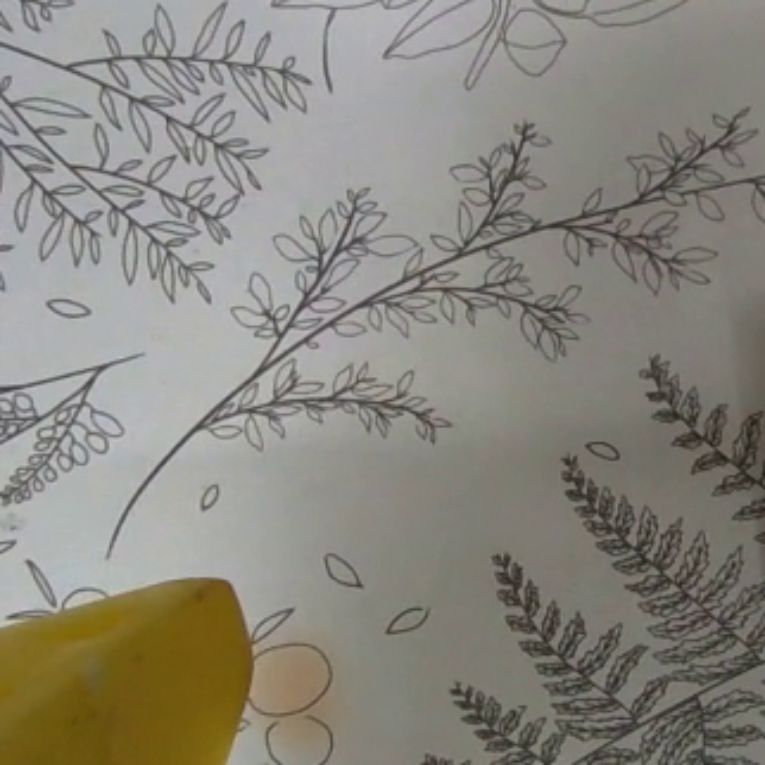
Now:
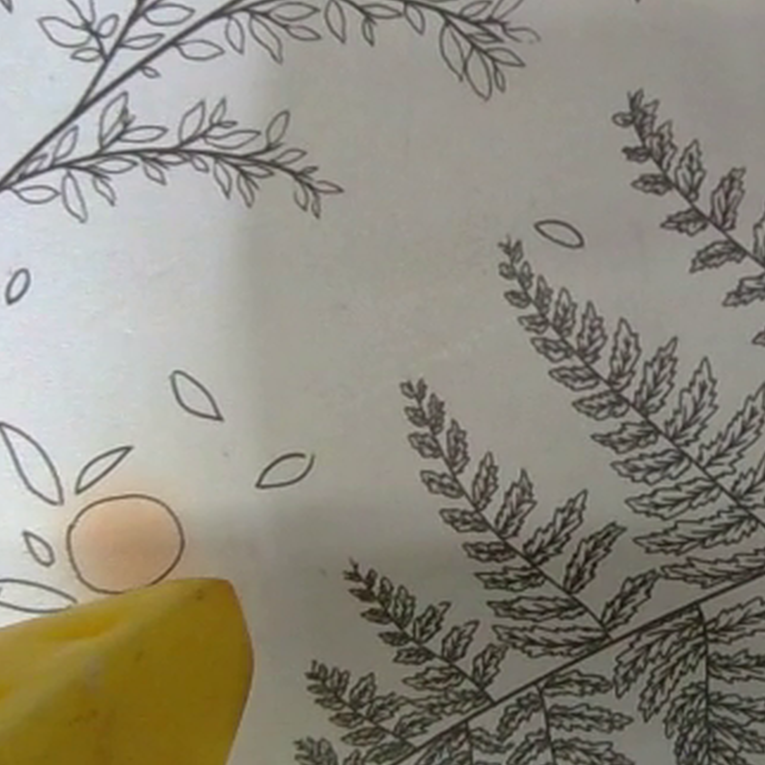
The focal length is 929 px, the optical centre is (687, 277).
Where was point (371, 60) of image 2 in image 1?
[472, 335]
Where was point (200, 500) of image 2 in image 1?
[345, 644]
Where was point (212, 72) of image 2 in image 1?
[358, 344]
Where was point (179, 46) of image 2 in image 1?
[334, 326]
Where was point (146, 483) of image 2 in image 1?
[304, 634]
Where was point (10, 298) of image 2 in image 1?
[204, 506]
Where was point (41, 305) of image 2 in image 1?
[227, 510]
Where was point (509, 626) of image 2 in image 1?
[567, 719]
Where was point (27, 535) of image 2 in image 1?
hidden
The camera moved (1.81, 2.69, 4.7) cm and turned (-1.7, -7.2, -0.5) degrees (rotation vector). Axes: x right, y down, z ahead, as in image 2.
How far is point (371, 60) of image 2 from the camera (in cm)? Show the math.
In image 1: (472, 335)
Lens distortion: small
Without the rotation = (472, 335) rotated by (1.7, 7.2, 0.5) degrees = (592, 305)
Shift in y = 305 - 60 = 245 px
Pixels from centre = 305 - 277 = 28 px
Depth = (focal length * move down - pixels from centre * move ahead) / shift = (929 * 2.69 - 28 * 4.7) / 245 = (2499.01 - 131.6) / 245 = 2367.41 / 245 = 9.7 cm
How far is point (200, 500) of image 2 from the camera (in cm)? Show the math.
In image 1: (345, 644)
Lens distortion: small
Without the rotation = (345, 644) rotated by (1.7, 7.2, 0.5) degrees = (472, 597)
Shift in x = 472 - 200 = 272 px
Pixels from centre = 472 - 687 = -215 px
Depth = (focal length * move right - pixels from centre * move ahead) / shift = (929 * 1.81 - (-215) * 4.7) / 272 = (1681.49 - (-1010.5)) / 272 = 2691.99 / 272 = 9.9 cm
